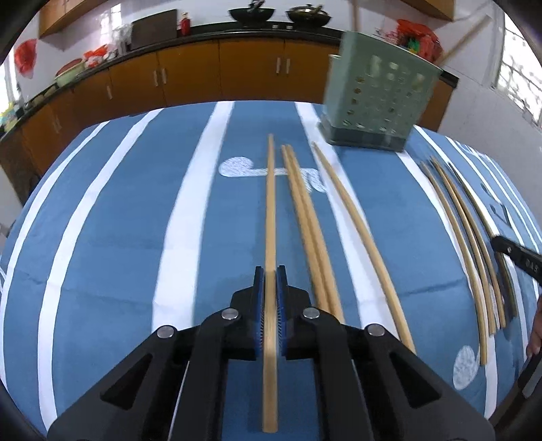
1. Checking: how far is the blue striped table @ x=118, y=237 from the chopstick @ x=270, y=204 in mm? A rough figure will do. Say it as you would aloud.
one hundred thirty millimetres
2. distance camera the chopstick @ x=270, y=204
(in mm) A rough figure will do. Say it as you would aloud.
one hundred sixty-five millimetres
3. Judge whether the blue striped table @ x=118, y=237 lies more than 200 millimetres away from the camera. Write 1 for yes and 0 for no.
0
4. How far away from the viewer does the spot at x=448, y=213 sit in mm? A rough figure will do. Say it as you would aloud.
one hundred seventy-six millimetres
5. the spot at x=122, y=165 vs the spot at x=431, y=123, which is further away
the spot at x=431, y=123
